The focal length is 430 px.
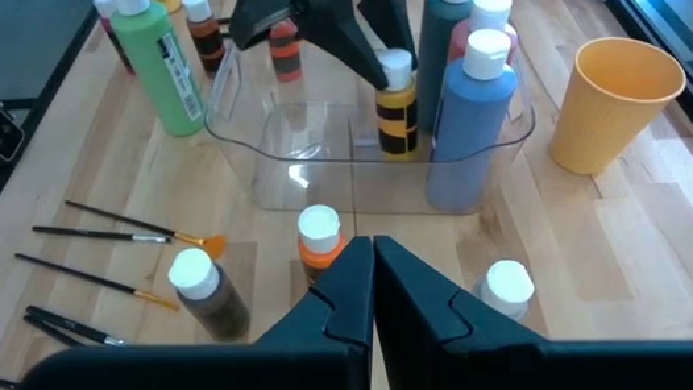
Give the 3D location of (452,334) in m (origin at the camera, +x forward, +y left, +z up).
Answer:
(0.062, -0.015, -0.020)

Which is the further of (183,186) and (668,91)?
(183,186)

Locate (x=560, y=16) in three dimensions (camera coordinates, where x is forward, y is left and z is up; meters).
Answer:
(0.567, -0.288, 0.240)

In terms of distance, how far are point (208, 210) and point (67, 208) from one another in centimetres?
14.3

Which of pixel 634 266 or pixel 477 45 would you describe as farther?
pixel 634 266

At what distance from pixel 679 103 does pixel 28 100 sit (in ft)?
7.304

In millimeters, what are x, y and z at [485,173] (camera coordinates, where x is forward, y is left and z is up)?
(344, -112, 18)

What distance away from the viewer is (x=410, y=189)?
0.361 meters

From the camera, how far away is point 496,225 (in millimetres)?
385

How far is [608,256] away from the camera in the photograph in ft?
1.193

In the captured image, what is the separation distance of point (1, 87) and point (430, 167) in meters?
2.281

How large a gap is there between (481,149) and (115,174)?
363 mm

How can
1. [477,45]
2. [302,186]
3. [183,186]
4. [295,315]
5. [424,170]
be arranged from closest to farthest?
[295,315]
[477,45]
[424,170]
[302,186]
[183,186]

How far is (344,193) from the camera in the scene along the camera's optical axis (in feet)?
1.223

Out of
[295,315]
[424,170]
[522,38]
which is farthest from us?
[522,38]

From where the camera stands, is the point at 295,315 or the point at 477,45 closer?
the point at 295,315

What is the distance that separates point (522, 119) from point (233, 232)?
264mm

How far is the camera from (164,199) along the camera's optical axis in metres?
0.419

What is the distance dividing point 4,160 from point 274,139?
0.281 metres

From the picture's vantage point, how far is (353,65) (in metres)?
0.322

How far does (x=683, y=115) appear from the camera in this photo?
1.489ft

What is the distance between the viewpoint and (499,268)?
25.4 cm

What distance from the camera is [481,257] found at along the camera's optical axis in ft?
1.207
